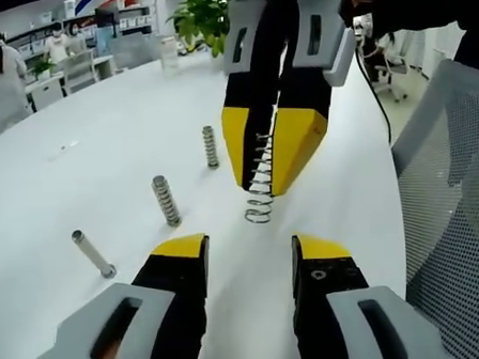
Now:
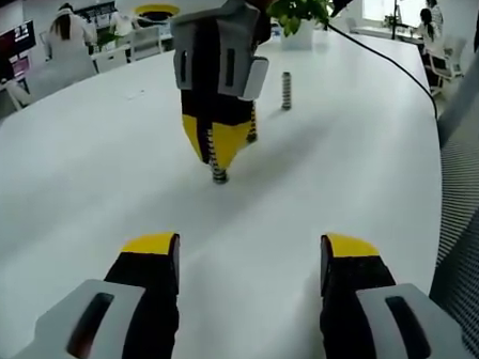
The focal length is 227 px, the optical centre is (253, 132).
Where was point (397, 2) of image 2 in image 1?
hidden
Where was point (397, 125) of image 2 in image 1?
[346, 169]
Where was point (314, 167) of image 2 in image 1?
[252, 258]
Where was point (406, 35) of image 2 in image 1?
hidden
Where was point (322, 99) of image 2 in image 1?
hidden
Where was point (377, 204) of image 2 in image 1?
hidden
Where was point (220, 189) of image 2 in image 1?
hidden
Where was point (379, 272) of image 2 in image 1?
on the gripper
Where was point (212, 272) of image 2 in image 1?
out of view
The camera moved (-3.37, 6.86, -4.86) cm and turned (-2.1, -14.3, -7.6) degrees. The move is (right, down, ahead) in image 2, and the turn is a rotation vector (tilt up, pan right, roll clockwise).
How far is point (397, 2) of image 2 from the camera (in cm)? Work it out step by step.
Match in image 1: hidden, so can't triangulate
Depth ~ 215.6 cm
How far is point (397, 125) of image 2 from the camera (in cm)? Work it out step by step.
Match in image 1: (346, 169)
Lens distortion: too large to triangulate
Depth ~ 28.9 cm
